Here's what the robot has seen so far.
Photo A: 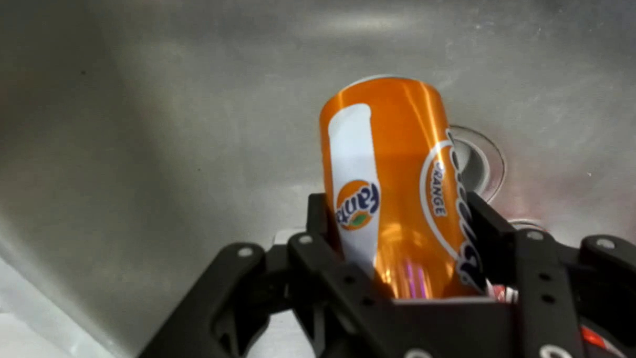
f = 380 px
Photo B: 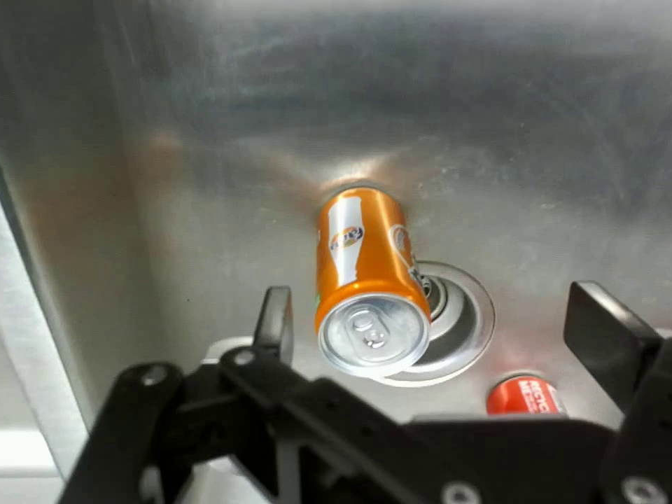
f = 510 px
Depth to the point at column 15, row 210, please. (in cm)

Roughly 19 centimeters.

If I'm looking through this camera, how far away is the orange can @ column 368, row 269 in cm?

Roughly 24 centimeters.

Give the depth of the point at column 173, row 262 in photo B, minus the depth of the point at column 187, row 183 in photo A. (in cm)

7 centimeters.

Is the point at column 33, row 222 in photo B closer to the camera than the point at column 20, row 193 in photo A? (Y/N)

N.

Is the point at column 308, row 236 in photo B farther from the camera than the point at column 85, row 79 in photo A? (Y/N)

Y.

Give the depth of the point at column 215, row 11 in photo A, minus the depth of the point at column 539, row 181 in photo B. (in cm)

-12 centimeters.

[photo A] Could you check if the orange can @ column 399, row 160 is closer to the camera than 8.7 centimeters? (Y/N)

N.

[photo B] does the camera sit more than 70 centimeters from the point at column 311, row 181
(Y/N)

N.

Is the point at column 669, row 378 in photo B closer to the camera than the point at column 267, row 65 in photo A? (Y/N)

Y.

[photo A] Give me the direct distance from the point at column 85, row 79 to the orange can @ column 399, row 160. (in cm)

Roughly 13 centimeters.

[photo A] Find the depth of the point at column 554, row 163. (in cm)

Roughly 27 centimeters.

